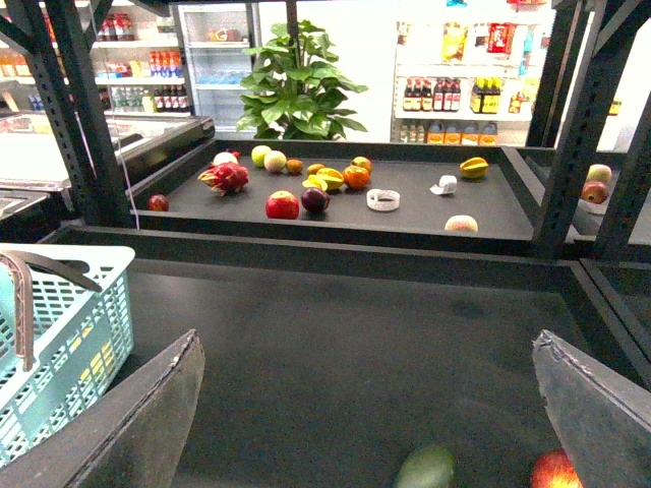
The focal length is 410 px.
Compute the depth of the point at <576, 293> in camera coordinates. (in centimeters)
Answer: About 75.0 cm.
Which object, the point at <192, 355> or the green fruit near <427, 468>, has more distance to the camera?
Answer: I think the green fruit near <427, 468>.
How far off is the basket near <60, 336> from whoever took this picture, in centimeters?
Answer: I'd estimate 47.9 cm.
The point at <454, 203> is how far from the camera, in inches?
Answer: Depth: 46.9 in.
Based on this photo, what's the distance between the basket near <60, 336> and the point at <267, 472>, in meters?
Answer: approx 0.306 m
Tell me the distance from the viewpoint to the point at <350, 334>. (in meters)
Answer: It's 0.733 m away.
